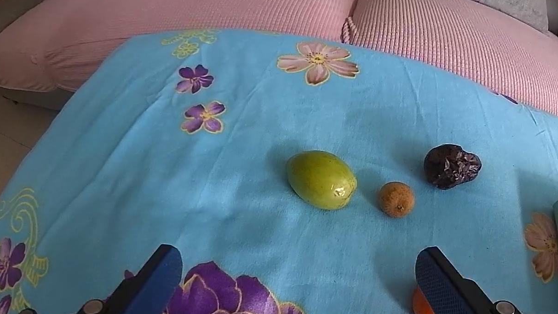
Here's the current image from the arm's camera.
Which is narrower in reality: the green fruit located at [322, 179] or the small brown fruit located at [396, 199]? The small brown fruit
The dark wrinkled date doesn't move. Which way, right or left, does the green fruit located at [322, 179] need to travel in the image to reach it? Right
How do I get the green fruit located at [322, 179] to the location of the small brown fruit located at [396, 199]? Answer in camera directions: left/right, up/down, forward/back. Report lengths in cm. 5.2 centimetres right, 1.4 centimetres down, 0.2 centimetres forward
